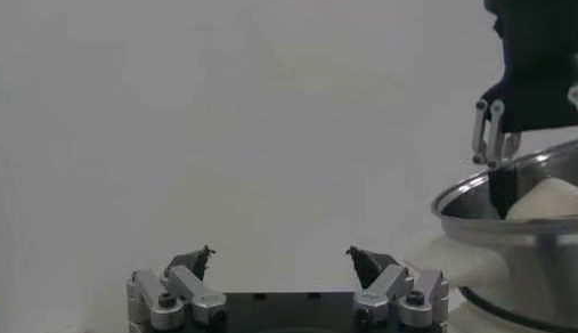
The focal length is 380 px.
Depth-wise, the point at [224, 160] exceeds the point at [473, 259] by 38 centimetres.
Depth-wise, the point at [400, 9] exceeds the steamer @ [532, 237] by 42 centimetres.
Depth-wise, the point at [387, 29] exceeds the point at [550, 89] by 39 centimetres.
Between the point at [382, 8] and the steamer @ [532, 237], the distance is 52 centimetres.
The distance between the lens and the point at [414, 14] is 66 centimetres.
